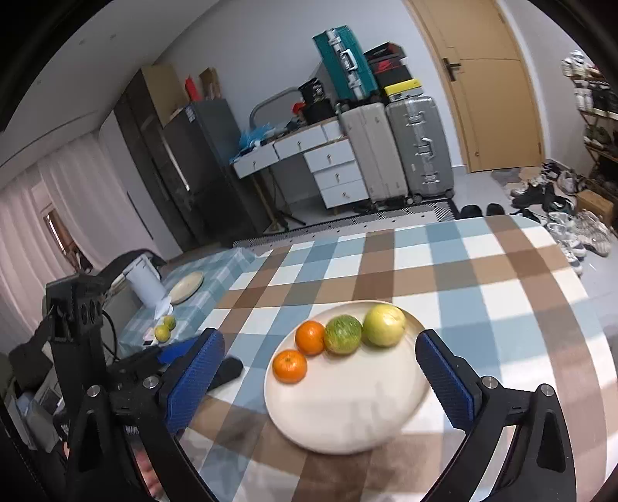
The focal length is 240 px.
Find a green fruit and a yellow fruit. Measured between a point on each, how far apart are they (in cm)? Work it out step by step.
Green fruit: pixel (343, 334), depth ≈ 25.8 cm
Yellow fruit: pixel (384, 324), depth ≈ 24.4 cm
Gap in the image plane ≈ 4.6 cm
Depth gap = 25.8 − 24.4 = 1.4 cm
Total distance = √(gap in the image plane² + depth gap²) = √(4.6² + 1.4²) = 4.8 cm
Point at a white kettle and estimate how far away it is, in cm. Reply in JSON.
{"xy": [145, 286], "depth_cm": 89.0}
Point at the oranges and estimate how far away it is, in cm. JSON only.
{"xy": [290, 366], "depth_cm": 25.8}
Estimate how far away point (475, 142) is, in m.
1.523
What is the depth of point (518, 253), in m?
0.283
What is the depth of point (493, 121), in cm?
133.3
